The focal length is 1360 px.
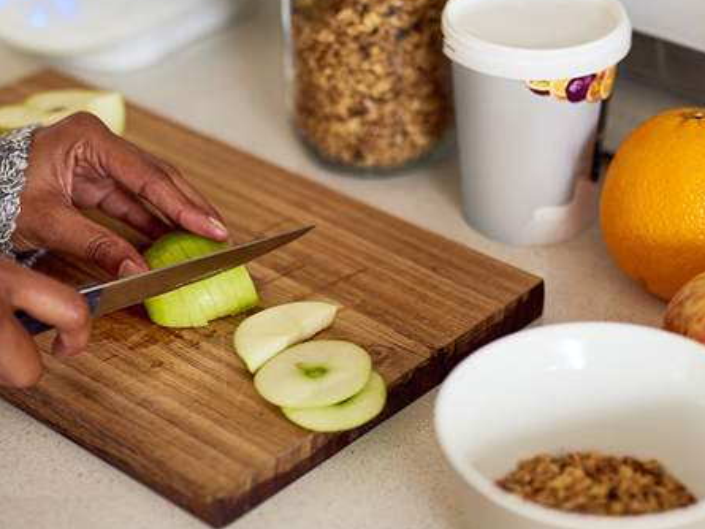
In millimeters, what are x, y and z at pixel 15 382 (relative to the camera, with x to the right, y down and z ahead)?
(-183, 64, 747)

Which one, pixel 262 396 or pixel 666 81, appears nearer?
pixel 262 396

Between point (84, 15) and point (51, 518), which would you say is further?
point (84, 15)

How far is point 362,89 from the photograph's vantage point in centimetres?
103

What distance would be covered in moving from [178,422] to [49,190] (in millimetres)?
222

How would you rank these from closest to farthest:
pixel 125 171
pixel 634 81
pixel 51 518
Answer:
pixel 51 518 < pixel 125 171 < pixel 634 81

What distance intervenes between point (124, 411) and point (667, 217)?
1.20 feet

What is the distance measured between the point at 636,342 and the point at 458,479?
0.46ft

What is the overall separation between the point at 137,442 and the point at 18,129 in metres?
0.30

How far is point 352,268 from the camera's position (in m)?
0.94

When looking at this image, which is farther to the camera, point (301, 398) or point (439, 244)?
point (439, 244)

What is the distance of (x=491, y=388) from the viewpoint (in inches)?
29.3

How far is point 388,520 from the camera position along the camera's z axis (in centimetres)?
76

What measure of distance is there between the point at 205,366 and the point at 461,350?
164mm

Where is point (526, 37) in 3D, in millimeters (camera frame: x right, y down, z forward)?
(122, -158, 950)

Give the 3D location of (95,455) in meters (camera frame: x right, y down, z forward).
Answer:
(-0.15, 0.11, 0.81)

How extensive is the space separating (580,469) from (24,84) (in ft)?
2.19

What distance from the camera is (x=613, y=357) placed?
757 millimetres

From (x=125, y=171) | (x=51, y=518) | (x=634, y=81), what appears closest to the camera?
(x=51, y=518)

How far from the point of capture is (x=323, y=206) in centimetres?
101

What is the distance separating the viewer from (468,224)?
1.03 meters

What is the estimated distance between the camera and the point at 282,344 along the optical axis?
0.85 meters

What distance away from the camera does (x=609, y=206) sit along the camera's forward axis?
0.92 metres
